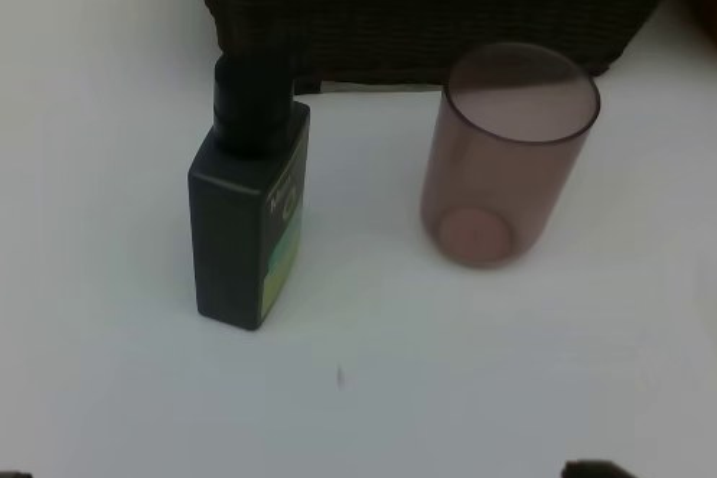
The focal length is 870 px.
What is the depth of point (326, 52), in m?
0.502
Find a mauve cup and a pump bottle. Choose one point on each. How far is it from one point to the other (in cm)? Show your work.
Mauve cup: at (505, 153), depth ≈ 37.8 cm
Pump bottle: at (247, 211), depth ≈ 34.7 cm
Offset across the image ≈ 11.3 cm
Depth offset = 37.8 - 34.7 = 3.1 cm
Total distance = √(offset across the image² + depth offset²) = √(11.3² + 3.1²) = 11.7 cm
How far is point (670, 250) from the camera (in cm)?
46.2
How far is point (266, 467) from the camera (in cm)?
37.9
